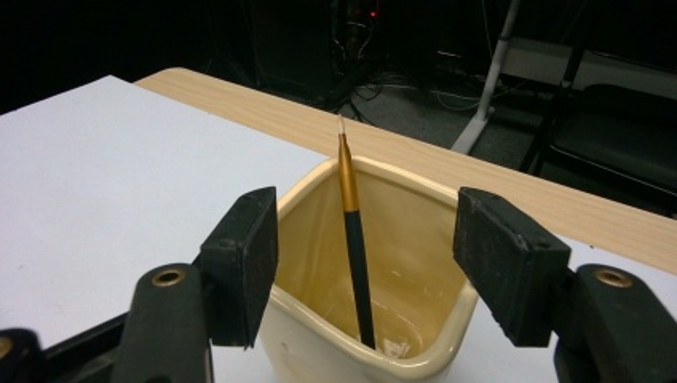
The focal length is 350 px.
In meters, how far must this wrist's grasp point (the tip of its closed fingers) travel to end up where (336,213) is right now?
0.066

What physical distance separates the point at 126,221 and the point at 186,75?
1.104ft

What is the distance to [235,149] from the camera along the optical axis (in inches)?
14.12

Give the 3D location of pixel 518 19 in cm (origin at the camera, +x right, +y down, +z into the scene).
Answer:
(67.7, -64.2, 129.4)

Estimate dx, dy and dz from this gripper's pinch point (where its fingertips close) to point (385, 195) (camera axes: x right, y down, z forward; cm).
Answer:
(1.4, -0.4, 5.2)

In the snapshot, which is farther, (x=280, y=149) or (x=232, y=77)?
(x=232, y=77)

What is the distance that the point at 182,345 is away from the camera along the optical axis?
0.165 ft

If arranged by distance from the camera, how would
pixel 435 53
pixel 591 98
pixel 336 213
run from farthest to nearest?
pixel 435 53 > pixel 591 98 > pixel 336 213

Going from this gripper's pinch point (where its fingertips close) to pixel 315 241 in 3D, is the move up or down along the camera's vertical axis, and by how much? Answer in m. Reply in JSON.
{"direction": "down", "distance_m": 0.019}

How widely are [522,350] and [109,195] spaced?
1.115ft

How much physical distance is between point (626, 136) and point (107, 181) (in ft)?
3.138

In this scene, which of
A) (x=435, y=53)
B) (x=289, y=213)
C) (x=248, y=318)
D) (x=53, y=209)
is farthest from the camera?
(x=435, y=53)

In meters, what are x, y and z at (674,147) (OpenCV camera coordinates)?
(0.698, -0.089, 0.715)

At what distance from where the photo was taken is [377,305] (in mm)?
213

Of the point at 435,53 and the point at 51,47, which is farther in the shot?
the point at 435,53

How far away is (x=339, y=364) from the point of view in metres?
0.104

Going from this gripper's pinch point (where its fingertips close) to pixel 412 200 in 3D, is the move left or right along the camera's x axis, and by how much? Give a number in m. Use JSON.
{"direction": "right", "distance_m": 0.025}

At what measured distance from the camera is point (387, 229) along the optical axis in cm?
17.6

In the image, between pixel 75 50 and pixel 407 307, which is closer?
pixel 407 307

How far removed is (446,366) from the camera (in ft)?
0.318

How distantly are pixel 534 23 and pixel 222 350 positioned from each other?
5.441 feet

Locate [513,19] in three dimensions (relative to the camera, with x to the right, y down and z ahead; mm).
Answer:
(640, -624, 1257)

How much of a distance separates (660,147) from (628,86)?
0.648 m

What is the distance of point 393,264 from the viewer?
0.189 meters

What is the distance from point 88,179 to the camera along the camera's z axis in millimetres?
323

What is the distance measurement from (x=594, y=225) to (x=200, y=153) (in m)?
0.375

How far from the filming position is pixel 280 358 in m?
0.138
